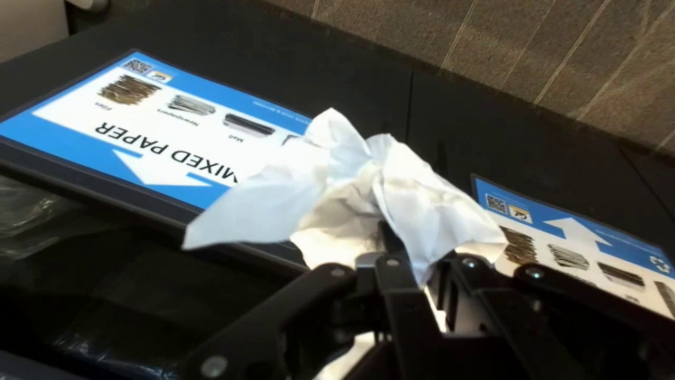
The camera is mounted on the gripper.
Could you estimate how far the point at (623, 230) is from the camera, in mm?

I'd estimate 539 millimetres.

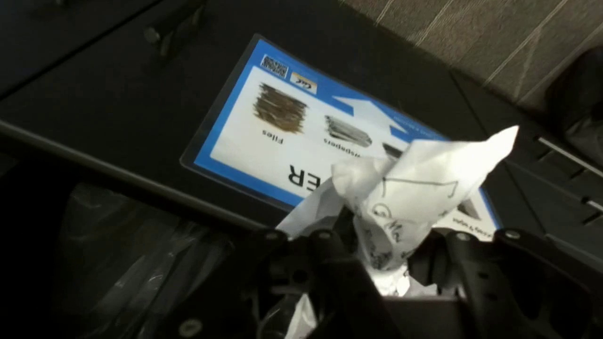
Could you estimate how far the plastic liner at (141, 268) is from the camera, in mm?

I'd estimate 432 millimetres.

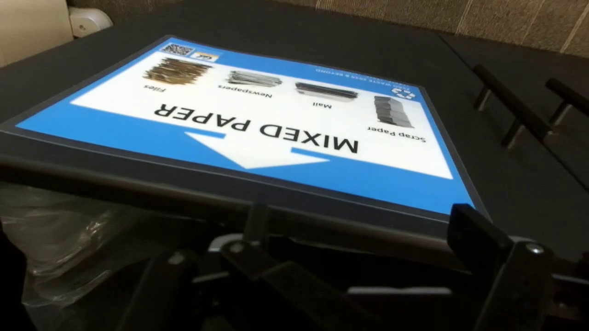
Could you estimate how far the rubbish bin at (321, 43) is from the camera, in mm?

I'd estimate 440 millimetres.

